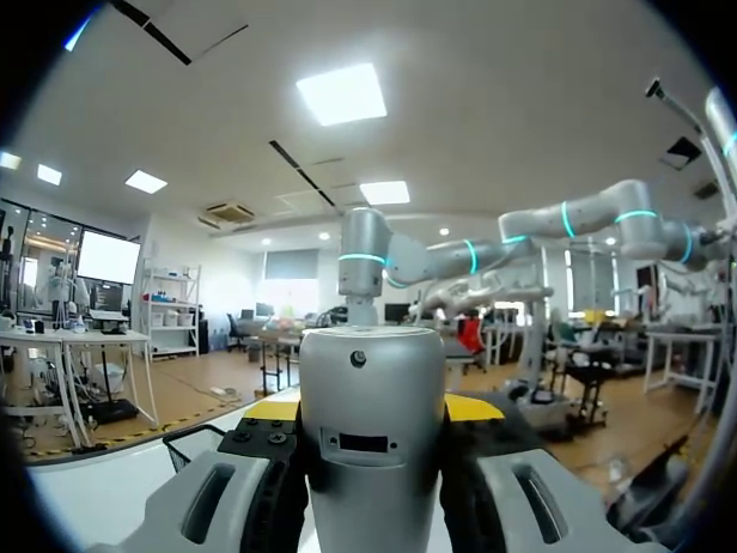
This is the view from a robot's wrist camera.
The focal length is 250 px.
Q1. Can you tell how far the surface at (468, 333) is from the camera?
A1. Approximately 3.68 m

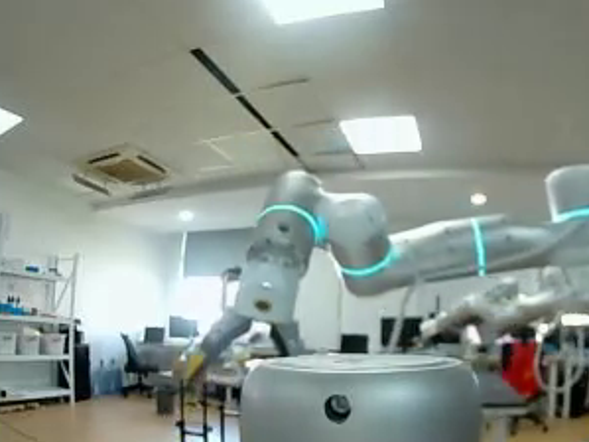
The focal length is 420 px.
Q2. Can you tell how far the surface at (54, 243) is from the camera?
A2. Approximately 4.69 m

